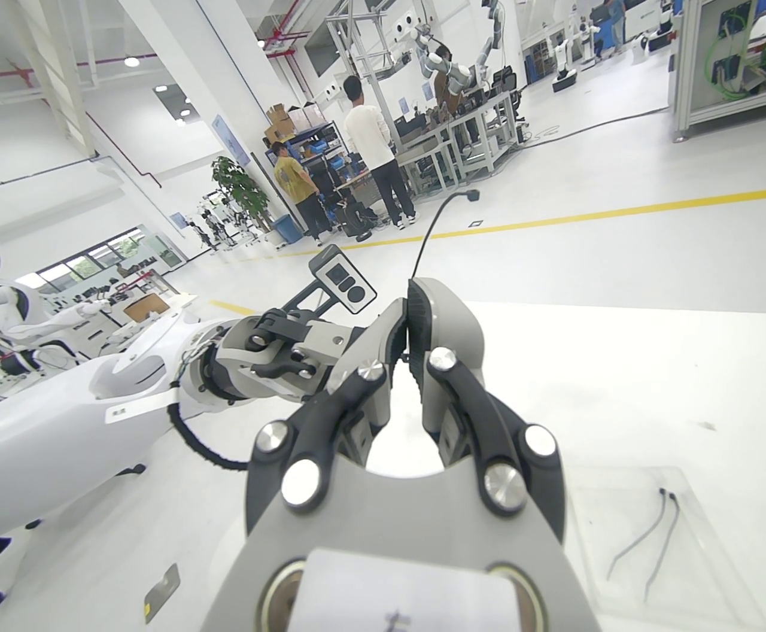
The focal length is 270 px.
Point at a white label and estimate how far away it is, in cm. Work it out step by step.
Location: (347, 591)
Edge pixels: (298, 590), (514, 590)
Apparent size = 514 - 298 = 216 px
True size: about 3.6 cm
Depth = focal length * true size / apparent size = 270 * 3.6 / 216 = 4.5 cm
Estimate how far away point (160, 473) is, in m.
1.668
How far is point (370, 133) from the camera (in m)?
2.914
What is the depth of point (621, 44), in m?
4.752
